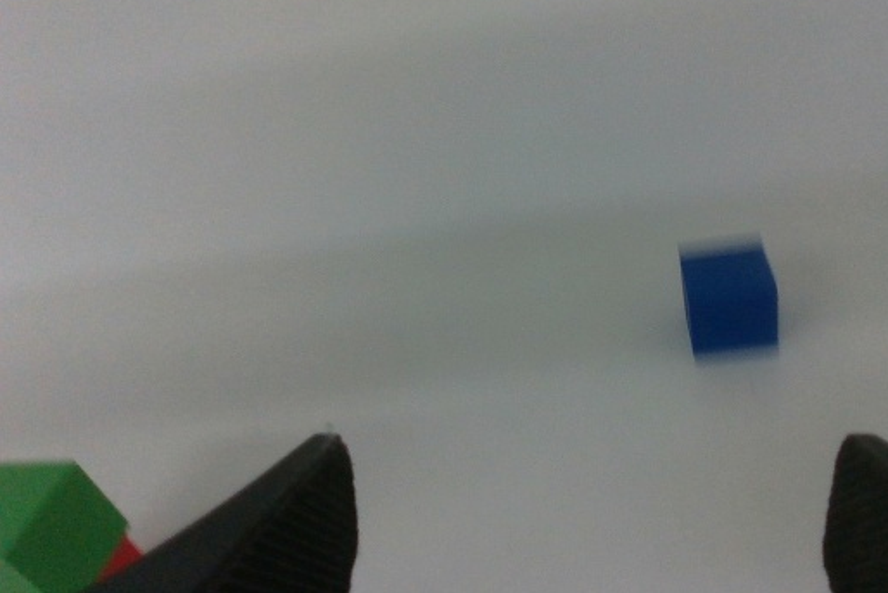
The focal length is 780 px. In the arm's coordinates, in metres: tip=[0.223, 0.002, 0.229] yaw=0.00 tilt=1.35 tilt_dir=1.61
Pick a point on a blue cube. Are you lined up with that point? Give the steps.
Blue cube: pixel (731, 310)
Where the gripper would land if it went straight down: below the image
Error right in the image ~ 0.066 m
Error up in the image ~ 0.286 m
Image right, in the arm's axes = (cos(yaw), sin(yaw)) = (cos(0.00), sin(0.00)) = (1.000, 0.000)
Image up, in the arm's axes = (-sin(yaw), cos(yaw)) = (0.000, 1.000)
Move = error right * image right + error up * image up = 0.066 * (1.000, 0.000) + 0.286 * (0.000, 1.000) = (0.066, 0.286) m
Target = tip + move = (0.223, 0.002) + (0.066, 0.286) = (0.289, 0.288) m
Length of the move = sqrt(0.066**2 + 0.286**2) = 0.294 m
Lined up (within 0.02 m)? 0.294 >= 0.02, so no
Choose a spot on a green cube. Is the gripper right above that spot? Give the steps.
Green cube: pixel (59, 521)
Where the gripper would land if it went straight down: below the image
Error right in the image ~ -0.242 m
Error up in the image ~ 0.142 m
Image right, in the arm's axes = (cos(yaw), sin(yaw)) = (cos(0.00), sin(0.00)) = (1.000, 0.000)
Image up, in the arm's axes = (-sin(yaw), cos(yaw)) = (0.000, 1.000)
Move = error right * image right + error up * image up = -0.242 * (1.000, 0.000) + 0.142 * (0.000, 1.000) = (-0.242, 0.142) m
Target = tip + move = (0.223, 0.002) + (-0.242, 0.142) = (-0.019, 0.144) m
Length of the move = sqrt((-0.242)**2 + 0.142**2) = 0.281 m
Lined up (within 0.02 m)? 0.281 >= 0.02, so no
